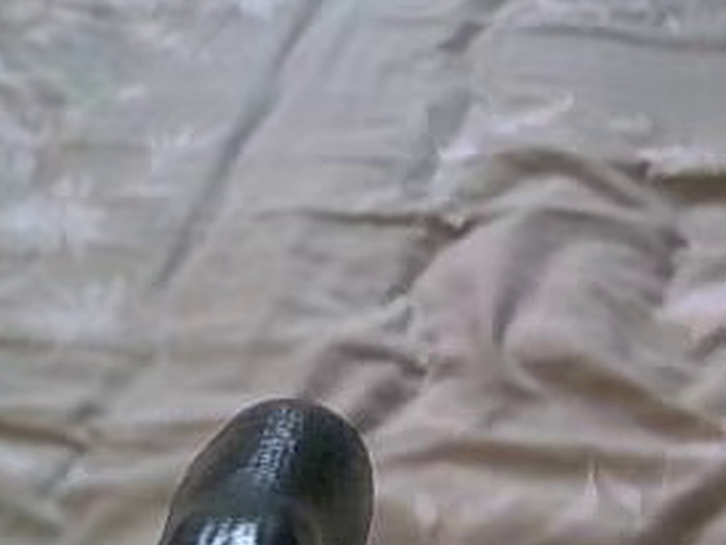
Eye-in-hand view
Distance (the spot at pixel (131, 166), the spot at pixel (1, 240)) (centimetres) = 10.3
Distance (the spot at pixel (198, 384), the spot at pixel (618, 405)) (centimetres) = 21.2
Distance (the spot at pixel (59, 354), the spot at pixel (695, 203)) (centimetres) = 38.1
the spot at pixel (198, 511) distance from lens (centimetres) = 8.1
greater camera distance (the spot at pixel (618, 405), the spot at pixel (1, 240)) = spot at pixel (1, 240)
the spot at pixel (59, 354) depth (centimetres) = 58.8
